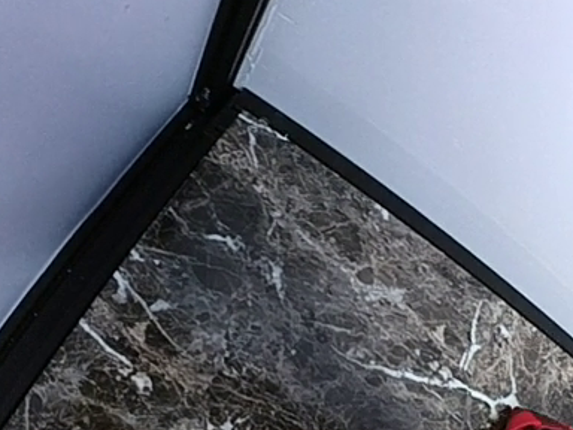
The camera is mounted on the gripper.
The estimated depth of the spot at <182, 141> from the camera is 465 millimetres.
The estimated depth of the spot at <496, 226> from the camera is 448 millimetres.
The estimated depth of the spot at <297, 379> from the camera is 366 millimetres.
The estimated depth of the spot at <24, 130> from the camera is 215 millimetres.
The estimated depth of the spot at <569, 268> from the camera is 435 millimetres.
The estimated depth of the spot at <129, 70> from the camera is 297 millimetres.
